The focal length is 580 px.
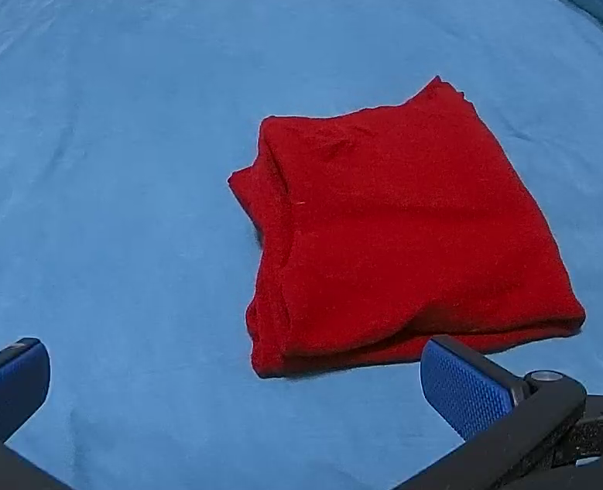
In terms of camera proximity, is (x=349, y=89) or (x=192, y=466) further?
(x=349, y=89)

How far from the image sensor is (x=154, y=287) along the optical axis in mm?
413

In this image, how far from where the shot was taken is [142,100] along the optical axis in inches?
24.05

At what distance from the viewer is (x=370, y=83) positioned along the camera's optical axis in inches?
25.04

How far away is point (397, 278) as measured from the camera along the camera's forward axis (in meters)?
0.399

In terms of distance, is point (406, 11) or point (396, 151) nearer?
point (396, 151)

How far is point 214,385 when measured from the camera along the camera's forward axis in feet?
1.165

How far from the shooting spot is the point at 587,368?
362 millimetres

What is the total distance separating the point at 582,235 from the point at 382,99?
0.264m

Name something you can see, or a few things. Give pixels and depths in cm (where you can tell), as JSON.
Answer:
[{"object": "red garment", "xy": [400, 221]}, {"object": "blue bed sheet", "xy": [56, 109], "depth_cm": 60.4}]

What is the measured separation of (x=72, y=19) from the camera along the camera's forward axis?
31.59 inches

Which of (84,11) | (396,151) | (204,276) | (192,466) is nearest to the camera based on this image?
(192,466)

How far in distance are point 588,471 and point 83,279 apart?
15.88 inches

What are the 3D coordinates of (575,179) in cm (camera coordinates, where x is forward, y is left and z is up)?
(51.1, -26.6, 5.9)

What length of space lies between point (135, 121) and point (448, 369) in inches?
20.17

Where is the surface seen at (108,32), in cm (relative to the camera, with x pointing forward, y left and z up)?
(75.6, 27.2, 30.5)

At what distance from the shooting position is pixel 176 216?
0.468 m

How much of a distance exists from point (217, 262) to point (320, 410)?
0.479 ft
